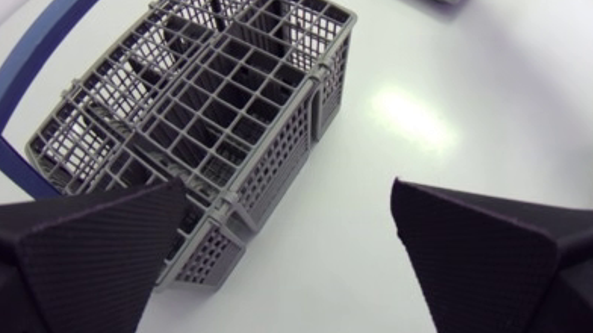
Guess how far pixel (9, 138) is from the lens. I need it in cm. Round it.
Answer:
33 cm.
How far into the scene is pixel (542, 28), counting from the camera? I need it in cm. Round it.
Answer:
36 cm.
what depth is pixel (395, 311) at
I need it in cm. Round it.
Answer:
26 cm.
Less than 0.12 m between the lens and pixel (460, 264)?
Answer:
Yes.
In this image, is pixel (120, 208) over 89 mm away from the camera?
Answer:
No.
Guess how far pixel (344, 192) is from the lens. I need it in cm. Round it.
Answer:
30 cm.
